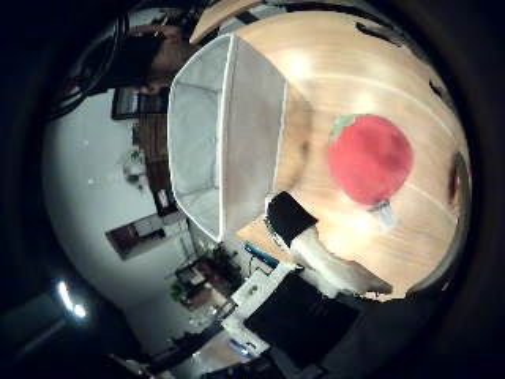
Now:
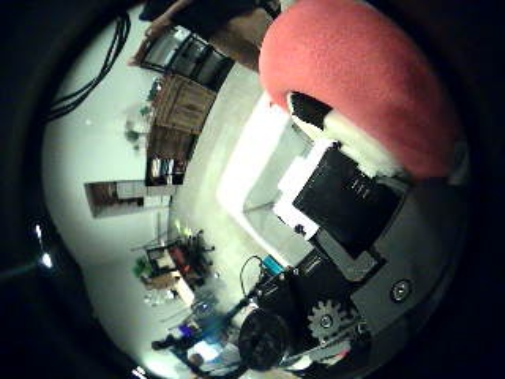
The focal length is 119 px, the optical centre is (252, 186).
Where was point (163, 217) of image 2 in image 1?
[186, 240]
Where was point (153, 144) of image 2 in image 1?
[153, 179]
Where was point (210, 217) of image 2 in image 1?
hidden
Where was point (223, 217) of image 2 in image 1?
hidden
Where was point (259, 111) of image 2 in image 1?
hidden
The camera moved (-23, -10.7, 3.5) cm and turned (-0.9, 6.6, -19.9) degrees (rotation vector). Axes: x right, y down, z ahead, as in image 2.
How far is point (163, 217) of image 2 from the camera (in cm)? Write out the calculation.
In image 1: (186, 240)
Lens distortion: too large to triangulate
Depth by eye: about 280.9 cm
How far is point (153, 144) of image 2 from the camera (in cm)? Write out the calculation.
In image 1: (153, 179)
Lens distortion: too large to triangulate
Depth by eye: about 144.9 cm
